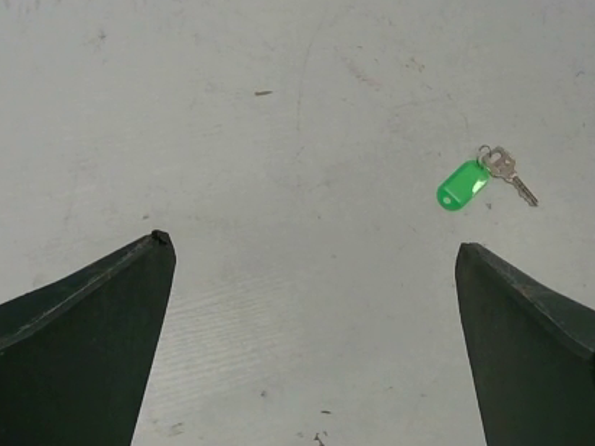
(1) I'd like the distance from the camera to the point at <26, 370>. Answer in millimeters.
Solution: 85 millimeters
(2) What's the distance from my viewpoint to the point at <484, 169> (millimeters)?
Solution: 416 millimeters
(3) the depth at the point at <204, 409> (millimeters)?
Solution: 340 millimeters
